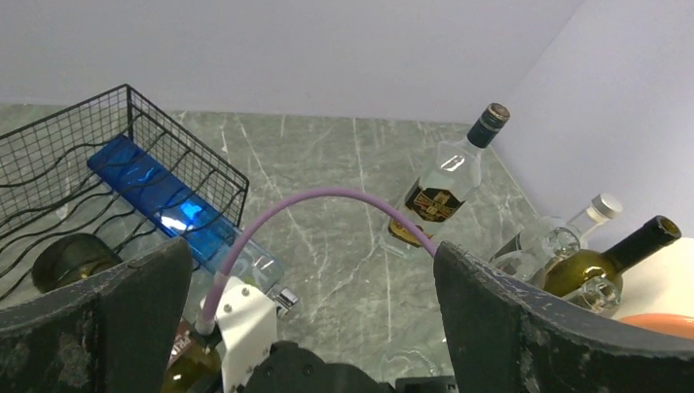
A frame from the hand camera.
The scene depth at point x=207, y=115 is 0.717 meters.
From where the picture was taken, point x=126, y=149 is about 0.517 meters away.
In camera coordinates, point x=304, y=226 has a depth of 0.642 meters.
Looking through the camera, point x=378, y=251 is about 0.662 meters away.
Measured in 3D, the distance from point x=530, y=303 to point x=126, y=149 is 0.539 meters.
The difference in camera distance, point x=220, y=25 minus point x=498, y=314, is 0.525 meters.
The range from the camera to point x=530, y=303 is 0.090 meters.
